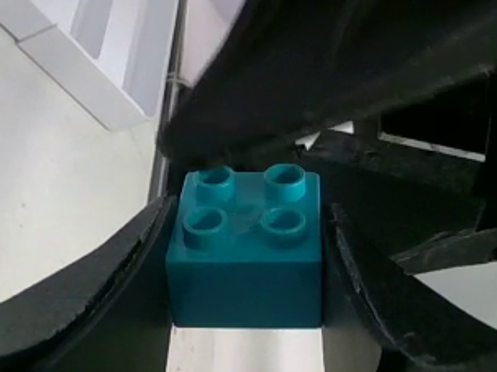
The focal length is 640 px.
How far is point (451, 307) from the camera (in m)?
0.09
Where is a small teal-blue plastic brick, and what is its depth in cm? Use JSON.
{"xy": [245, 258], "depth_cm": 12.5}
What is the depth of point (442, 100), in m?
0.19
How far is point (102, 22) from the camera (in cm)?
58.3
